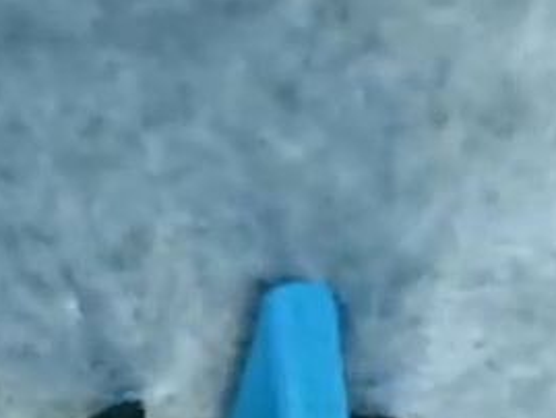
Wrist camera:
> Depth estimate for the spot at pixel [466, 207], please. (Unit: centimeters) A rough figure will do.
The camera depth at the spot at pixel [466, 207] is 10 cm.
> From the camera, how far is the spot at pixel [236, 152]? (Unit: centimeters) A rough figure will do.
In camera coordinates, the spot at pixel [236, 152] has a depth of 10 cm.
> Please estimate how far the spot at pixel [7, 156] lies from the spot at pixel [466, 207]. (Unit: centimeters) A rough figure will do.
The distance from the spot at pixel [7, 156] to the spot at pixel [466, 207] is 5 cm.
